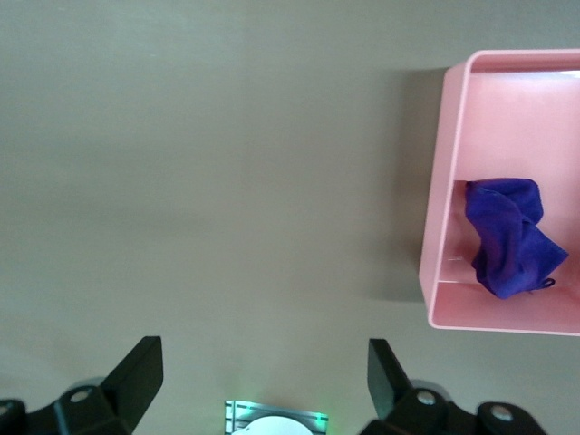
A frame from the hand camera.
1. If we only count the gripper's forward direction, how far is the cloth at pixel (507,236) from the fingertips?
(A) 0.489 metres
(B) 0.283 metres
B
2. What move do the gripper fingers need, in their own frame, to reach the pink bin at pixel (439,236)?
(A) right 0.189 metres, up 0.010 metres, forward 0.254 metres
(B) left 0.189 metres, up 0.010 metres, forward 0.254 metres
A
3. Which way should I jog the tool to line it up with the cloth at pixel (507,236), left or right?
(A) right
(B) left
A
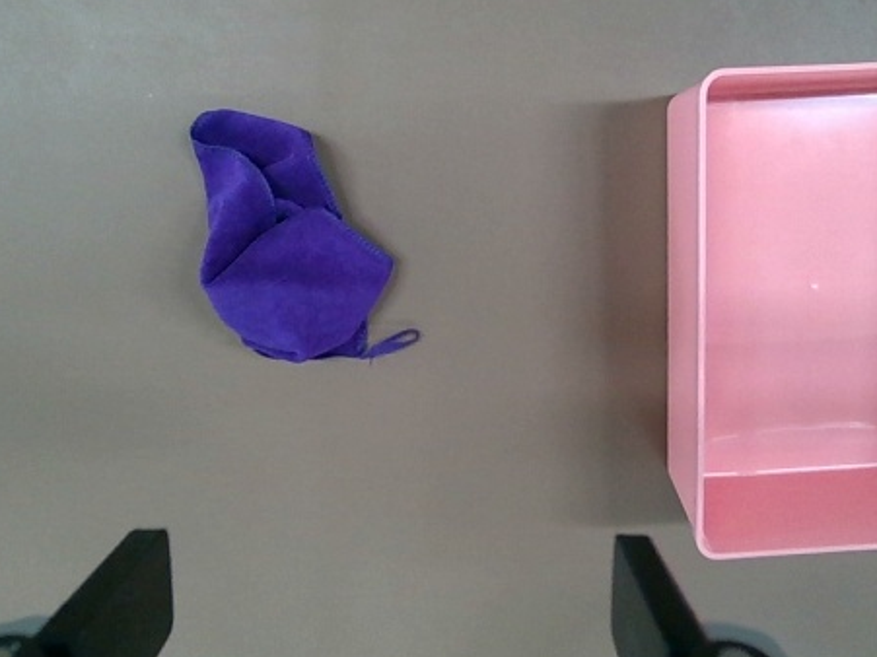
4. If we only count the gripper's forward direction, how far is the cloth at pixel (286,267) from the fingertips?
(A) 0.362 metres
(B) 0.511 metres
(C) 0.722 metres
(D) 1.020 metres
A
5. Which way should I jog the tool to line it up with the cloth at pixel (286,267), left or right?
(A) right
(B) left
B
